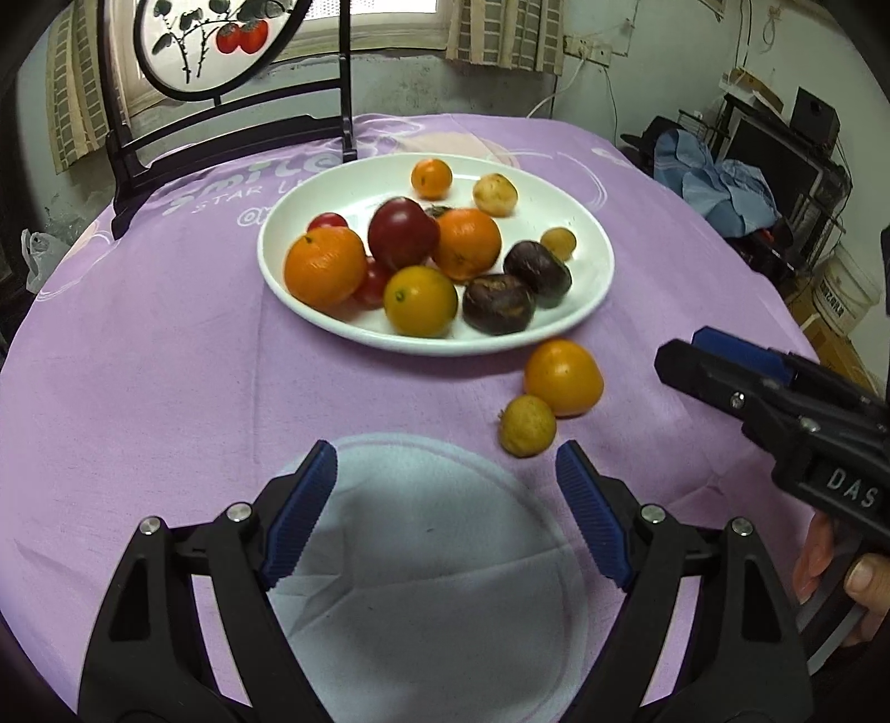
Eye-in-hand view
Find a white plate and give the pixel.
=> [589, 294]
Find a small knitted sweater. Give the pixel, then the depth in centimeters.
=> I don't see a small knitted sweater.
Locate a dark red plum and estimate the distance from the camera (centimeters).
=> [401, 232], 16.4 cm
